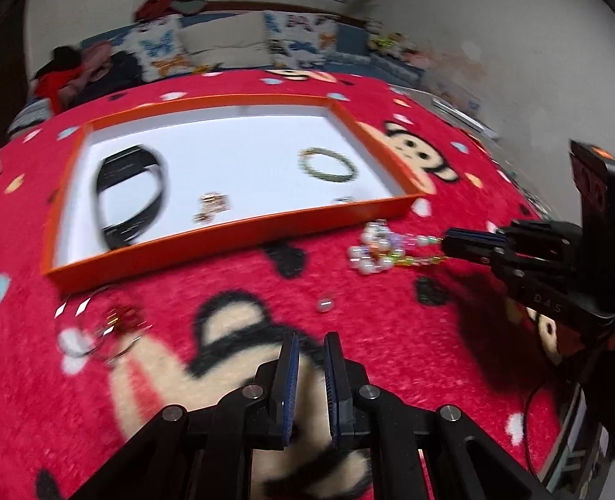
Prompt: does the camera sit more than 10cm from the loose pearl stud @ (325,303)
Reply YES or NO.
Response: YES

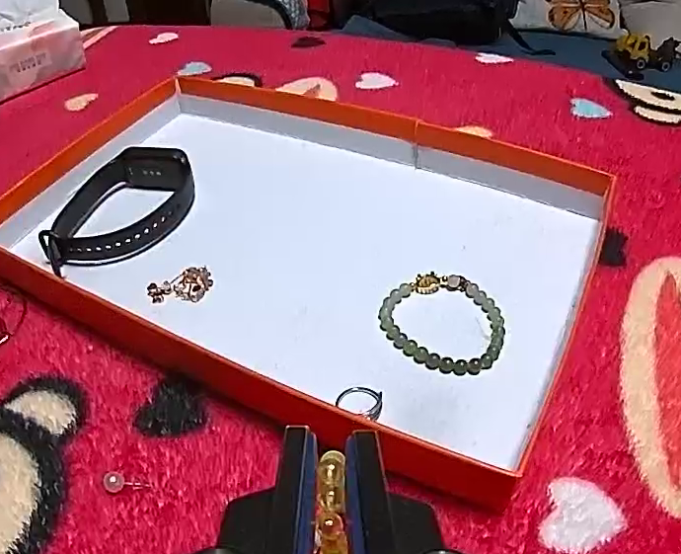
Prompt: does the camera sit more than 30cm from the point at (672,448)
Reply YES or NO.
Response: NO

